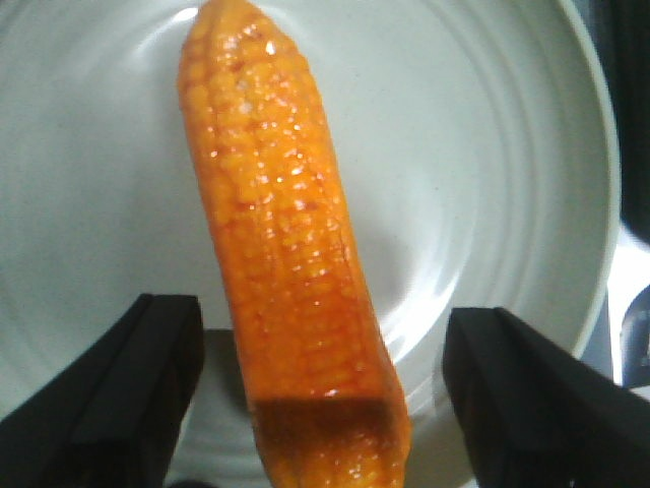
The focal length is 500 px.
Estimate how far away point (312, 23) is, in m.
0.151
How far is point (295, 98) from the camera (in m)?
0.114
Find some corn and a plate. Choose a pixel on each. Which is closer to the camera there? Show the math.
Corn: at (323, 388), depth: about 11.2 cm
Plate: at (468, 107), depth: about 15.7 cm
Compare the depths: 11.2 < 15.7
Answer: corn
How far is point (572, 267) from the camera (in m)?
0.146
